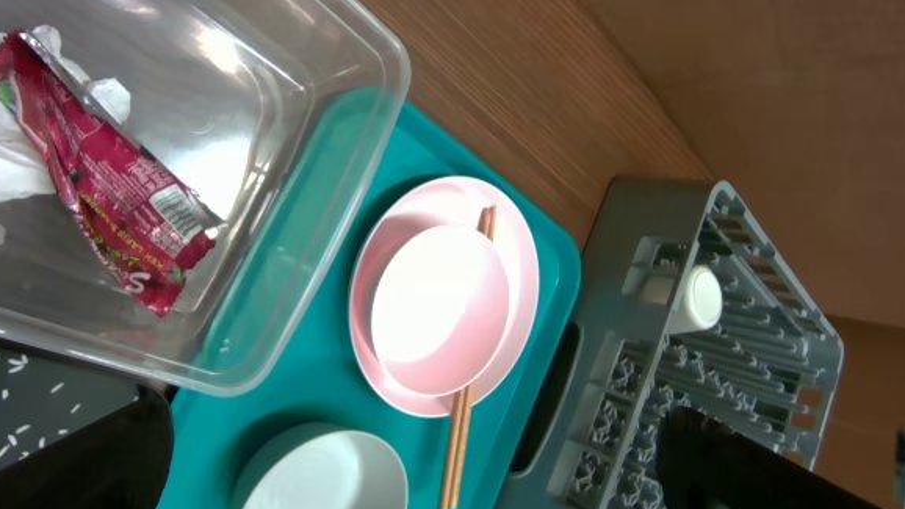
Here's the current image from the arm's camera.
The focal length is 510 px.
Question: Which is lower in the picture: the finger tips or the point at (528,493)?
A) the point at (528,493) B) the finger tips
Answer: A

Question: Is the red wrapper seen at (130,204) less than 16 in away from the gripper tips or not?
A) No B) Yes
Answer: B

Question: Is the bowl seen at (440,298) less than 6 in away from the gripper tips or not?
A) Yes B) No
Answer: B

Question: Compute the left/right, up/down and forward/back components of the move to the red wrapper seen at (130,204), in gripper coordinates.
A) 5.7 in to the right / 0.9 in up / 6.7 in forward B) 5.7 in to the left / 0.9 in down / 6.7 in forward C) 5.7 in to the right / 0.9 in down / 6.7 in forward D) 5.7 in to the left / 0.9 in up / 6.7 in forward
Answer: B

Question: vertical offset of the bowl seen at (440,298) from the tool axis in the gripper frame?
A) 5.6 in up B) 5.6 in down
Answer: B

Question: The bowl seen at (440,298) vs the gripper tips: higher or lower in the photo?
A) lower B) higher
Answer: B

